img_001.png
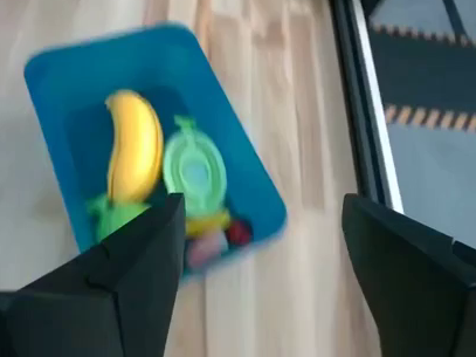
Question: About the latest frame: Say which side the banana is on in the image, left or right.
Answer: left

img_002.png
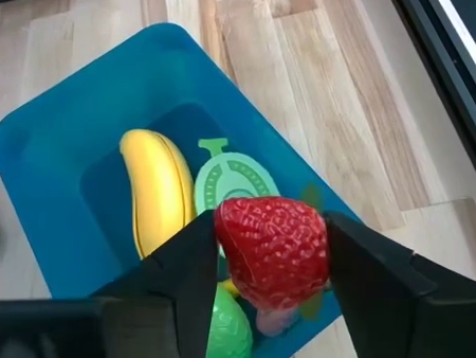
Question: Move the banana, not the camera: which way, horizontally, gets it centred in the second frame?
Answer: right

